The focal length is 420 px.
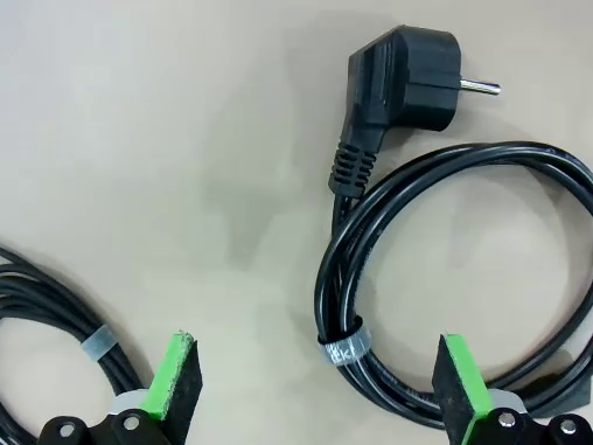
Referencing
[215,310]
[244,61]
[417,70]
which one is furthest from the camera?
[215,310]

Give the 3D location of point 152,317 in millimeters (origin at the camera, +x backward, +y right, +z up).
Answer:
(-189, -68, -44)

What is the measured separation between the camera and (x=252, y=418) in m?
0.199

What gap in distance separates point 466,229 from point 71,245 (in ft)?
0.592

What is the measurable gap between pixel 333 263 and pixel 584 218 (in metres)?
0.123

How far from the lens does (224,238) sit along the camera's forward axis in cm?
17.9

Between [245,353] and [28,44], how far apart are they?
7.21 inches

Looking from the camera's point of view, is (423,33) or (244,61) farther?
(244,61)

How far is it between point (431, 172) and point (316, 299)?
2.57 inches

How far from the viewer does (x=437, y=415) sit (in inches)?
6.92

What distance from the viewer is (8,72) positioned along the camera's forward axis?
0.167m

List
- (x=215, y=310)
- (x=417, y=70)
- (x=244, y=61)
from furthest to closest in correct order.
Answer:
(x=215, y=310), (x=244, y=61), (x=417, y=70)

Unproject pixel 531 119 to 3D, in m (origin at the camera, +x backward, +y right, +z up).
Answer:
(-0.161, 0.101, 0.045)

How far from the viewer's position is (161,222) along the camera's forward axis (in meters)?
0.179

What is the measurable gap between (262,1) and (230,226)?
95 millimetres

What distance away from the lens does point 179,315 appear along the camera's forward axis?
0.188 metres

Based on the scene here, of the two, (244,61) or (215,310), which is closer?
(244,61)

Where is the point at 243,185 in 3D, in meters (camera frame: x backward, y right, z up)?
(-0.174, -0.022, 0.015)

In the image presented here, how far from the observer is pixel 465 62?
15.8cm

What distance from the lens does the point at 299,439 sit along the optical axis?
0.200m

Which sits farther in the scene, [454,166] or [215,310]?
[215,310]

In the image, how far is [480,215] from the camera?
17.1cm

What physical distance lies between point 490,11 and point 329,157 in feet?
0.313
